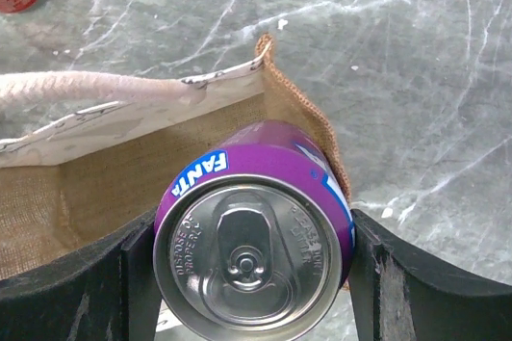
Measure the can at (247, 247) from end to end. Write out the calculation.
Real size ≈ 6.4 cm
Endpoints: (165, 302), (339, 187)
Apparent size = √((339 − 165)² + (302 − 187)²) = 209 px
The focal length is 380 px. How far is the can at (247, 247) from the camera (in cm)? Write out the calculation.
Depth = focal length × real size / apparent size = 380 × 6.4 / 209 = 11.6 cm
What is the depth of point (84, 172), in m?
0.32
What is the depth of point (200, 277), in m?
0.11
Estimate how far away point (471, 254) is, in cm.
33.9
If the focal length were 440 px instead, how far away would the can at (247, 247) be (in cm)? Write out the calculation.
Depth = focal length × real size / apparent size = 440 × 6.4 / 209 = 13.5 cm
